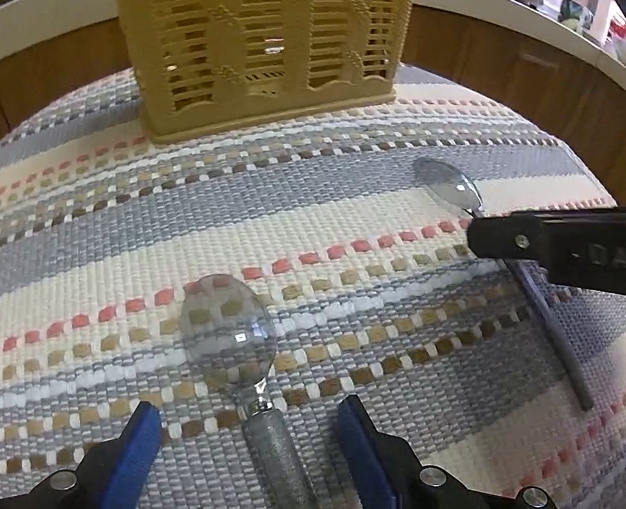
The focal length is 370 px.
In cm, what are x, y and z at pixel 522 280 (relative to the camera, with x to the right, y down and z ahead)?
(11.0, 0.9, 17.0)

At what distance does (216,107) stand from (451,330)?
0.576 feet

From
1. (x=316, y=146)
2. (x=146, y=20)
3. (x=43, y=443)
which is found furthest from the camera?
(x=316, y=146)

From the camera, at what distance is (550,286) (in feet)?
0.56

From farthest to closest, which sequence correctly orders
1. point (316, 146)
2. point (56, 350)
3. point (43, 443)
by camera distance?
point (316, 146), point (56, 350), point (43, 443)

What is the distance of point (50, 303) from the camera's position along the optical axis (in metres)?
0.13

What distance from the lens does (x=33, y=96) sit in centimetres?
25.7

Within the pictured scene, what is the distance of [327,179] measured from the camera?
195 millimetres

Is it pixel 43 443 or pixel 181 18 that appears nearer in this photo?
pixel 43 443

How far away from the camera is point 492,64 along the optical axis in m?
0.50

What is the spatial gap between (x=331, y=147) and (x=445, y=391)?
0.15m

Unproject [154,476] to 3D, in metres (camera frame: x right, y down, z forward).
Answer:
(-0.052, 0.074, 0.099)

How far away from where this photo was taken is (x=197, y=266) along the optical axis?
0.501 feet

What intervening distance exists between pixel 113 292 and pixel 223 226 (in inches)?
2.32

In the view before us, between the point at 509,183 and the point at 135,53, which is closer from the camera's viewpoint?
the point at 135,53

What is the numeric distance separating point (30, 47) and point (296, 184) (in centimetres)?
28.0

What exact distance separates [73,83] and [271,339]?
0.32m

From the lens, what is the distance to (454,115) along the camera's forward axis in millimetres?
267

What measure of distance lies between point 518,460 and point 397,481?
0.270ft

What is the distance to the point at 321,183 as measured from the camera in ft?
0.63

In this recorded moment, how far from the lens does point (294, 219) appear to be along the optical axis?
17.5 cm

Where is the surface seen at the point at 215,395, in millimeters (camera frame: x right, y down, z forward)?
(-34, 49, 120)

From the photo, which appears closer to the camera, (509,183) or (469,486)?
(469,486)
